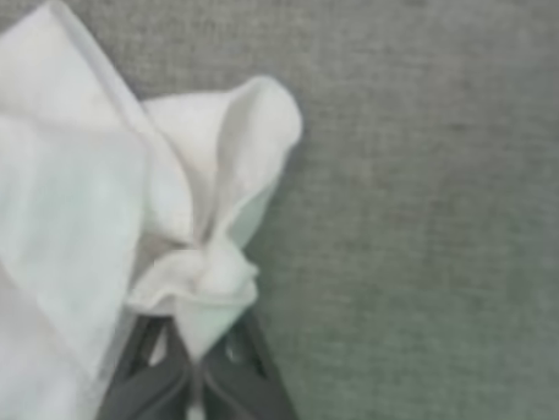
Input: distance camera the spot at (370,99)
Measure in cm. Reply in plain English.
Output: The spot at (370,99) sits about 10.1 centimeters away.
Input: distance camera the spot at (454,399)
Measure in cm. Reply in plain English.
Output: The spot at (454,399) sits about 9.8 centimeters away.
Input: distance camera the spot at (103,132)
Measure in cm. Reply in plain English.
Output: The spot at (103,132) sits about 9.6 centimeters away.
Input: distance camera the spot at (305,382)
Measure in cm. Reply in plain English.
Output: The spot at (305,382) sits about 9.8 centimeters away.
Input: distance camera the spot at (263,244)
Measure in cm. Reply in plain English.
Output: The spot at (263,244) sits about 9.9 centimeters away.
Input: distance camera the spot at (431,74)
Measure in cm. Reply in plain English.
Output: The spot at (431,74) sits about 10.1 centimeters away.
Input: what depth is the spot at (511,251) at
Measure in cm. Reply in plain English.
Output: 9.9 centimeters, roughly.
